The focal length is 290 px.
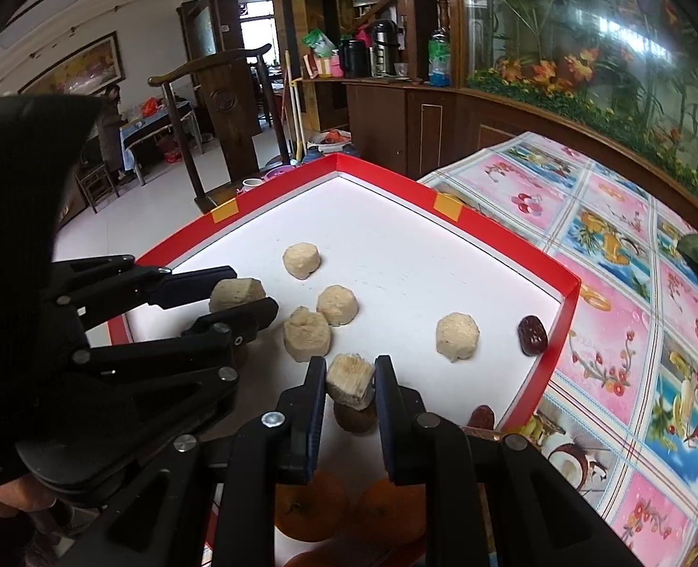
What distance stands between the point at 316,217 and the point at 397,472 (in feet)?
0.712

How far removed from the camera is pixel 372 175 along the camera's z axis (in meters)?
0.268

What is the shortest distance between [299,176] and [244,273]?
0.390 feet

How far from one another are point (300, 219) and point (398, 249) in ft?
0.289

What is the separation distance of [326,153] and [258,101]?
232.4cm

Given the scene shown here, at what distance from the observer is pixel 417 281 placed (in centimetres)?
19.6

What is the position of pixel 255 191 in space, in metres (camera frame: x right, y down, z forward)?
(-0.083, -0.082, 0.241)

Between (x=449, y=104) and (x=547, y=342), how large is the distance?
1.386 metres

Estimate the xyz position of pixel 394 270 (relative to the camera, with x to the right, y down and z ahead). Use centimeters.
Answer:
(3.2, -0.9, 20.2)

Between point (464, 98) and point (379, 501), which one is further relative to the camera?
point (464, 98)

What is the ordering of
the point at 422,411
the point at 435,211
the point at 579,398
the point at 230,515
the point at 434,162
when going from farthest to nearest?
the point at 434,162, the point at 435,211, the point at 579,398, the point at 422,411, the point at 230,515

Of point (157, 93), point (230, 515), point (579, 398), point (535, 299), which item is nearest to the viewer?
point (230, 515)

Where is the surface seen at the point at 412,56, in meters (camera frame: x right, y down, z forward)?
(0.316, -1.145, 1.104)

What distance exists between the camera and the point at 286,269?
0.199m

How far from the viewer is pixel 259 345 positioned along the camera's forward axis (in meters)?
0.165

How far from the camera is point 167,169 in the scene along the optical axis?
260.0 centimetres

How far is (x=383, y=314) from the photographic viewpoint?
17.8cm

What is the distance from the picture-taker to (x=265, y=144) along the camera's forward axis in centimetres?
263.4

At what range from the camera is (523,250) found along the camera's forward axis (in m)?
0.189

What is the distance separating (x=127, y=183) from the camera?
250.8 centimetres

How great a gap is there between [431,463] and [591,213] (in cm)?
38.9

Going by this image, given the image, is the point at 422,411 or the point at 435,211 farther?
the point at 435,211

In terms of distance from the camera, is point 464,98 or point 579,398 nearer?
point 579,398
